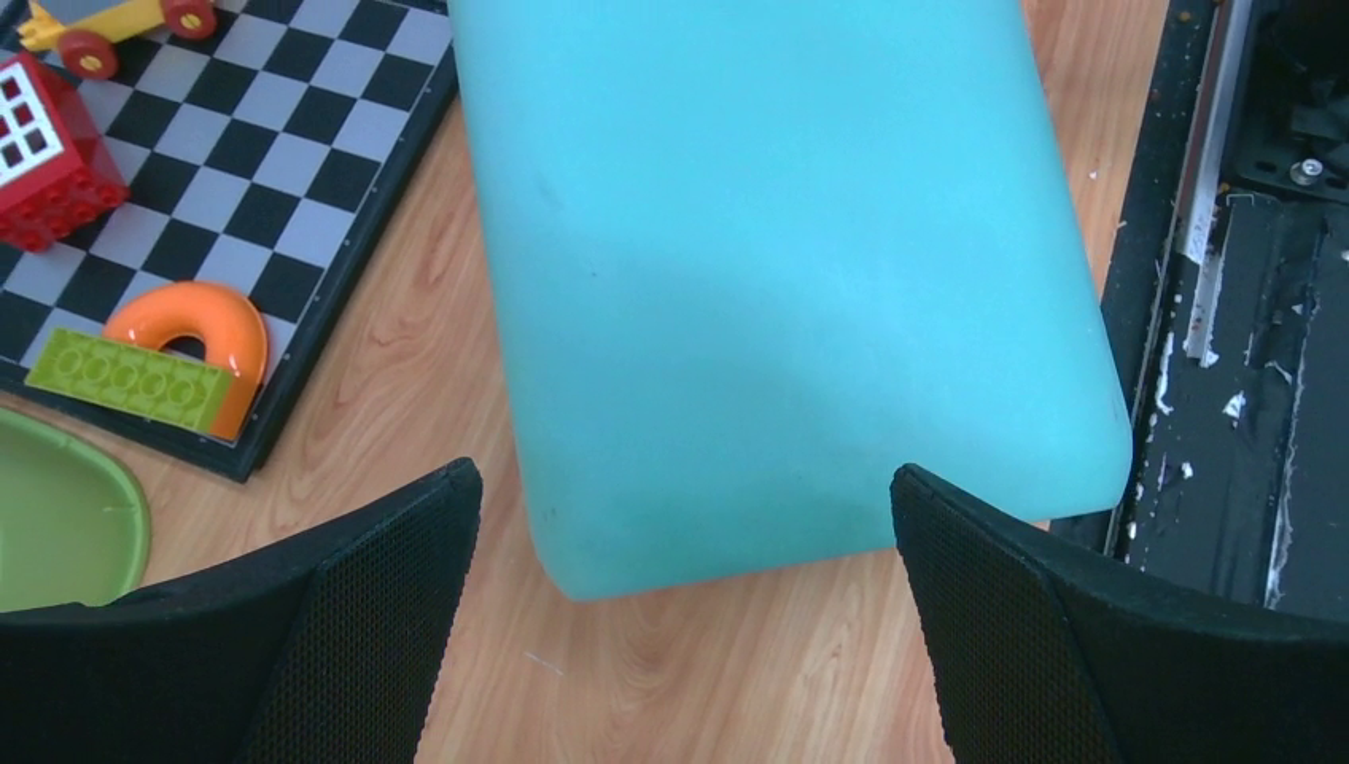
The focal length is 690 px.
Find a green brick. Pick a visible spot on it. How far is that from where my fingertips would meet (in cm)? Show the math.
Where the fingertips would meet: at (683, 475), depth ~ 14.9 cm
Green brick: at (147, 382), depth ~ 33.5 cm
Forward = object depth - fingertip depth = 33.5 - 14.9 = 18.6 cm
Right of the fingertips ~ -26.6 cm
Down from the fingertips ~ -2.2 cm
Distance = sqrt(forward**2 + right**2 + down**2) = sqrt(18.6**2 + (-26.6)**2 + (-2.2)**2) = 32.5 cm
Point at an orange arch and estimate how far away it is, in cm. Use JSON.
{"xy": [204, 311], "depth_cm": 36.0}
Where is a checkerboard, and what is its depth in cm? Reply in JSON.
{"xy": [269, 123], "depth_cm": 41.0}
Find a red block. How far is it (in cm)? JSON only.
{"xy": [62, 187], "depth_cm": 37.4}
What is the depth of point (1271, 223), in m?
0.371
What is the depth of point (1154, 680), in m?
0.066
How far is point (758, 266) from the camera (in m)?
0.190
